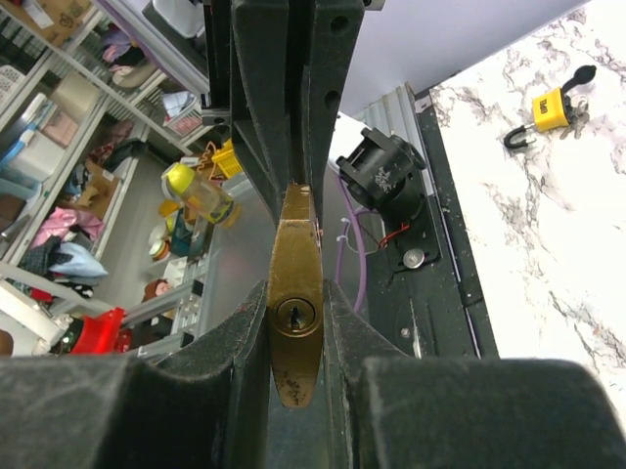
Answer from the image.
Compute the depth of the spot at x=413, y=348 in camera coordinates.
45.7 centimetres
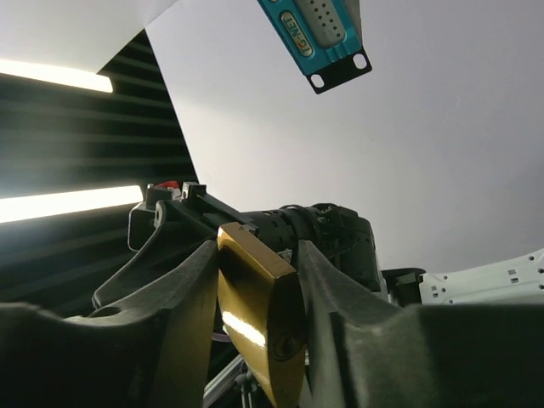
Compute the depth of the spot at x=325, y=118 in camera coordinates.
78.1 centimetres
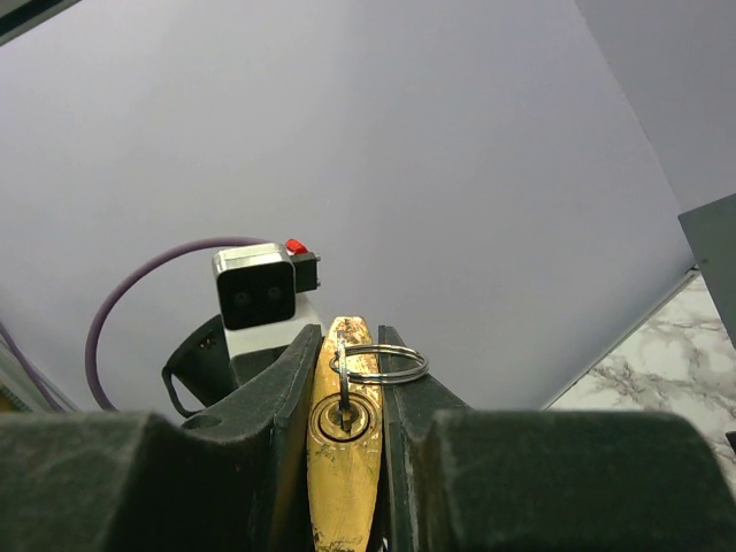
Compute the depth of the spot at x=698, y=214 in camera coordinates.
43.9 centimetres
